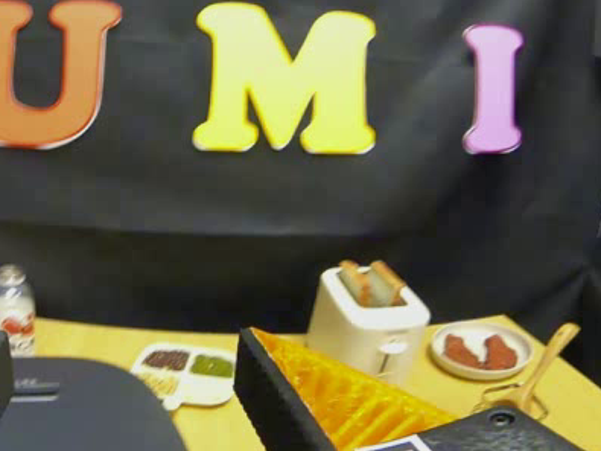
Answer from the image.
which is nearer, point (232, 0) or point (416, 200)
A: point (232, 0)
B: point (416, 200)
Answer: A
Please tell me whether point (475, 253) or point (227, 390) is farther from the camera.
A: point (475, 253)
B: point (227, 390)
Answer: A
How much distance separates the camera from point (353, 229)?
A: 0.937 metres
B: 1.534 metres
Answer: A
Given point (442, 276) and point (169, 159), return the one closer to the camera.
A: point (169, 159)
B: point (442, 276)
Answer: A
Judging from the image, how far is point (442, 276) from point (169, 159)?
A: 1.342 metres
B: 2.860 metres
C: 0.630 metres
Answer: C
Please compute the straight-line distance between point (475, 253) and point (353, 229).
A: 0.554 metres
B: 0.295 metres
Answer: B
